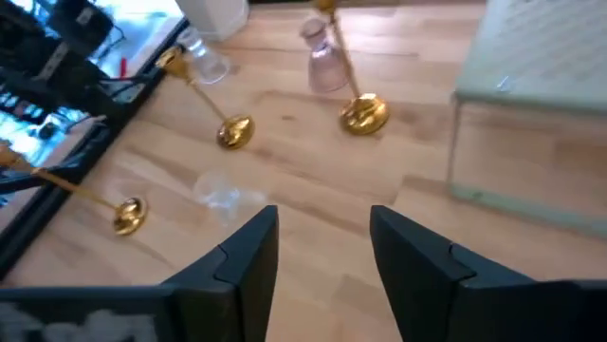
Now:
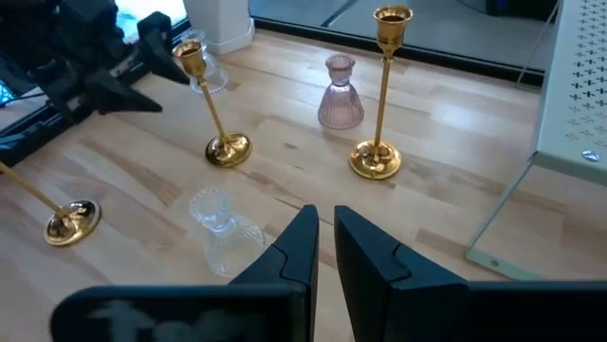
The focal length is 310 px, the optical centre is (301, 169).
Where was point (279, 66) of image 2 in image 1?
[273, 40]
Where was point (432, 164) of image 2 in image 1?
[419, 108]
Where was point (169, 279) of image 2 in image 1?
[202, 249]
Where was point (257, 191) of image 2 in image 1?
[262, 165]
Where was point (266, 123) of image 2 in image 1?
[266, 99]
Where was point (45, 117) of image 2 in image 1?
[95, 134]
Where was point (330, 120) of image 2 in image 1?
[319, 85]
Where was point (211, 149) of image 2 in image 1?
[221, 135]
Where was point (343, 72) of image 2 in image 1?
[318, 37]
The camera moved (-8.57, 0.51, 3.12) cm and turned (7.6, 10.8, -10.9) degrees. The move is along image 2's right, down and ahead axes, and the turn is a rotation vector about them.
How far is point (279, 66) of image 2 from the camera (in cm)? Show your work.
In image 1: (273, 40)
Lens distortion: small
Corrected for the turn = (273, 40) rotated by (-7.6, -10.8, 10.9) degrees = (236, 75)
Disparity in x = 236 − 279 = -43 px
Pixels from centre = 236 − 301 = -65 px
Depth = (focal length × move right − pixels from centre × move ahead) / disparity = (310 × (-8.57) − (-65) × 3.12) / (-43) = (-2656.7 − (-202.8)) / (-43) = -2453.9 / (-43) = 57.1 cm
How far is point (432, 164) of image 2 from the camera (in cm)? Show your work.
In image 1: (419, 108)
Lens distortion: small
Corrected for the turn = (419, 108) rotated by (-7.6, -10.8, 10.9) degrees = (360, 168)
Disparity in x = 360 − 432 = -72 px
Pixels from centre = 360 − 301 = 59 px
Depth = (focal length × move right − pixels from centre × move ahead) / disparity = (310 × (-8.57) − 59 × 3.12) / (-72) = (-2656.7 − 184.08) / (-72) = -2840.78 / (-72) = 39.5 cm
